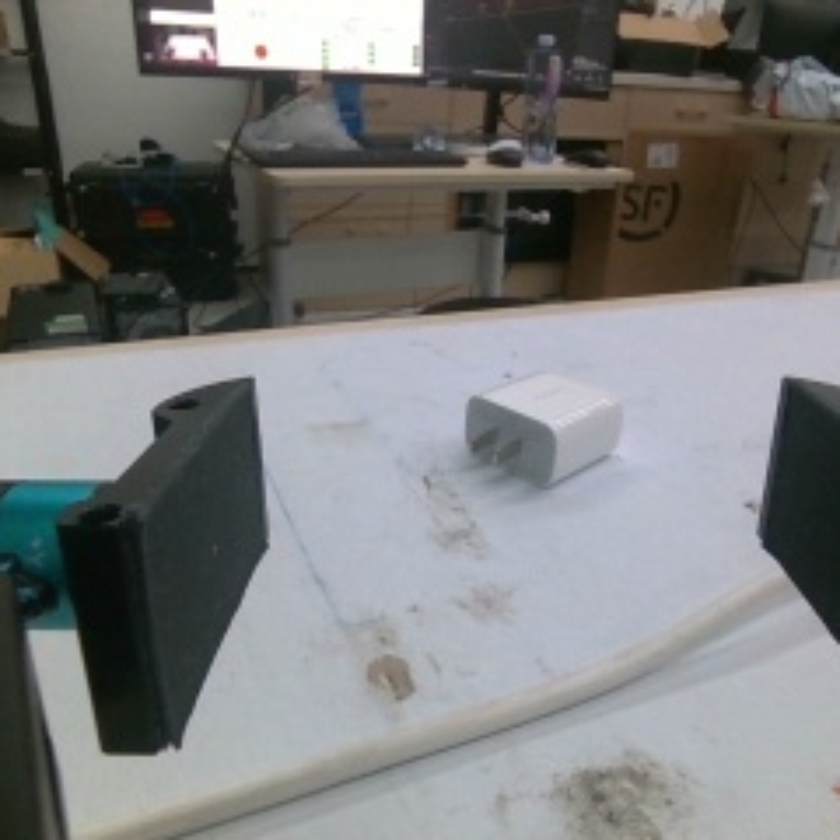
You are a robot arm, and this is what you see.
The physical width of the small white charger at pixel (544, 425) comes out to 63 millimeters.
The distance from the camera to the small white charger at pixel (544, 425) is 295 millimeters.
